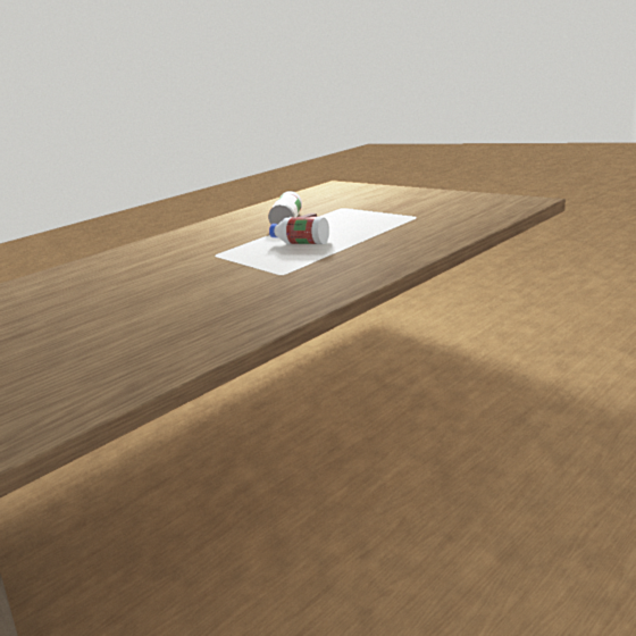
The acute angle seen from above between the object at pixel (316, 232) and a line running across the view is 26°.
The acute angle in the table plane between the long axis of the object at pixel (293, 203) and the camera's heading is 11°.
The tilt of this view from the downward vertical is 65°.
